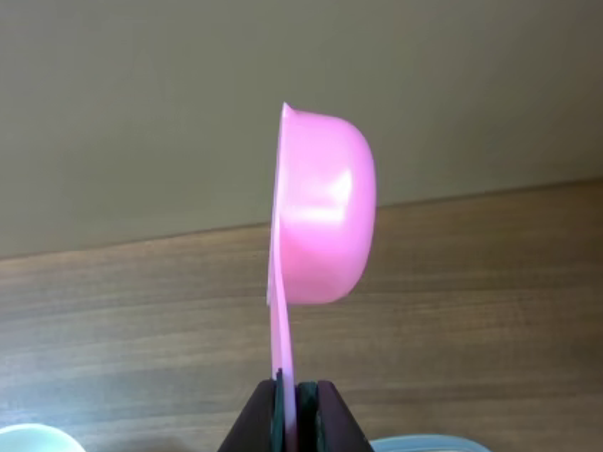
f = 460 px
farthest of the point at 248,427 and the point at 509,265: The point at 509,265
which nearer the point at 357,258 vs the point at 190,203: The point at 357,258
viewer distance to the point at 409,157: 53 centimeters
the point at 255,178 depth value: 53 centimeters
